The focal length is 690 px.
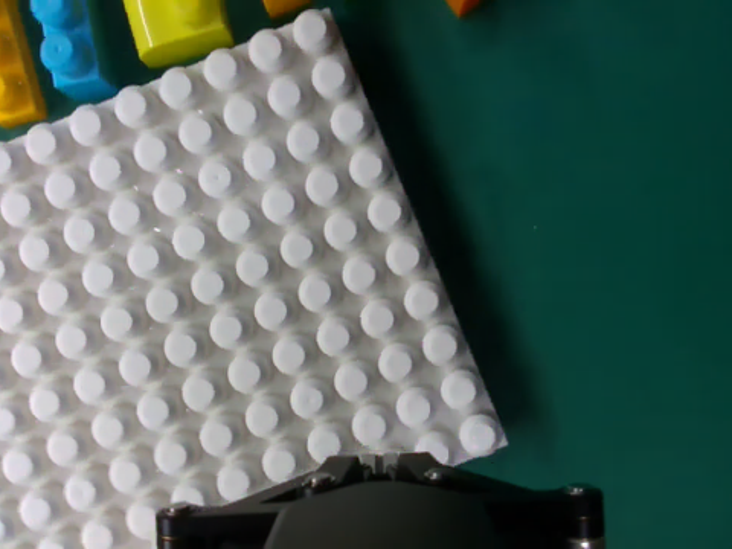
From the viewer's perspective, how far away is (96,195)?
0.472m

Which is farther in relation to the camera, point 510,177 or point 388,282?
point 510,177

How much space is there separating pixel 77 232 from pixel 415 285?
228mm

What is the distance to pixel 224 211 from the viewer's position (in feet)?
1.521

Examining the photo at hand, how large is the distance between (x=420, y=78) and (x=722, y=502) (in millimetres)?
374

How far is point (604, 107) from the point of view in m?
0.493

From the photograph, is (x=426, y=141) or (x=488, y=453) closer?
(x=488, y=453)

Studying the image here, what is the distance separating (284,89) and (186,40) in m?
0.075

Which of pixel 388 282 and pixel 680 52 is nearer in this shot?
pixel 388 282

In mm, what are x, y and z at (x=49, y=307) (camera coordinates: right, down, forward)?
(-211, 22, 469)

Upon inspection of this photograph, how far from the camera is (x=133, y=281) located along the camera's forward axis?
471 millimetres

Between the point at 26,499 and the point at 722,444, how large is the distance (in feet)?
1.585

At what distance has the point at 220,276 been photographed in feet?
1.519

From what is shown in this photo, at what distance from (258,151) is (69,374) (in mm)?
196

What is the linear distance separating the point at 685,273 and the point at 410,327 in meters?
0.205

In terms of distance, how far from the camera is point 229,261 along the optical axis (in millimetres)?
468

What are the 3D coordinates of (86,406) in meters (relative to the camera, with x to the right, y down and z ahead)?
(-0.188, 0.089, 0.470)

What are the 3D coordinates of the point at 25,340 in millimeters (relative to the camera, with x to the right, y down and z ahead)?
(-228, 45, 470)

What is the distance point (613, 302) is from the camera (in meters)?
0.492

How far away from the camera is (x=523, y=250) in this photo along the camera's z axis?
1.620 ft

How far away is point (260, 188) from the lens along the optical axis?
0.467 meters
